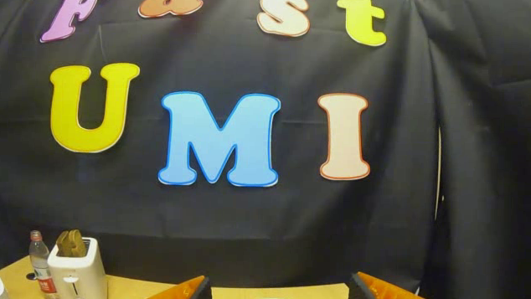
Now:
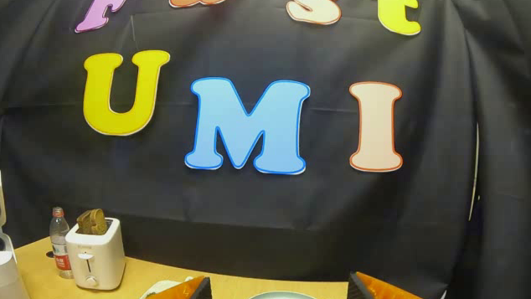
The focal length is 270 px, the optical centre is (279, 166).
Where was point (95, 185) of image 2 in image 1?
[69, 204]
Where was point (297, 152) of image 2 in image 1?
[270, 164]
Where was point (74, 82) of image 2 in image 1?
[40, 96]
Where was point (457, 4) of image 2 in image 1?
[423, 14]
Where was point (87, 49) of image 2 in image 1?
[53, 61]
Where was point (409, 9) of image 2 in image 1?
[375, 20]
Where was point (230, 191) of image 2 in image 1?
[205, 205]
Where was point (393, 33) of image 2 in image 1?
[359, 45]
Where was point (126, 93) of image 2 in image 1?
[95, 108]
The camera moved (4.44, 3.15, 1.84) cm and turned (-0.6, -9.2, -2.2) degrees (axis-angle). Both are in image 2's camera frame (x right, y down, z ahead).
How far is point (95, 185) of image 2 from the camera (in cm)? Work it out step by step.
In image 1: (69, 204)
Lens distortion: too large to triangulate
Estimated depth ≈ 72.6 cm
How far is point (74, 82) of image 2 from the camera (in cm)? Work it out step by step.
In image 1: (40, 96)
Lens distortion: too large to triangulate
Estimated depth ≈ 71.4 cm
